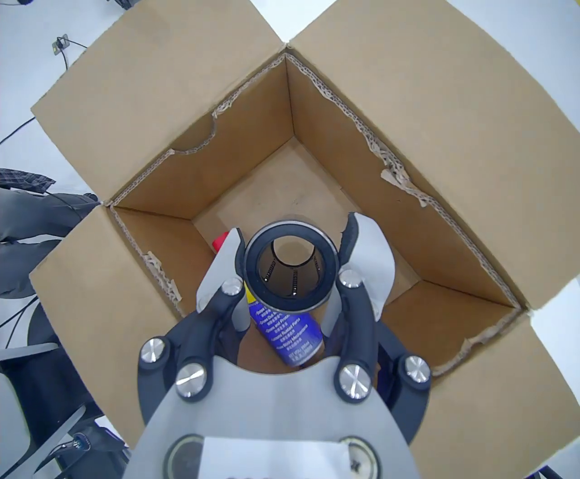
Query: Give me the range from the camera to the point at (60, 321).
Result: 19.8 cm
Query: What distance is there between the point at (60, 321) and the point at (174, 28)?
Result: 29.8 cm
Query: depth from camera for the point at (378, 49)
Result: 16.9 cm
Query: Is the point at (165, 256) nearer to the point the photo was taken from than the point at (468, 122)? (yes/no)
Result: no
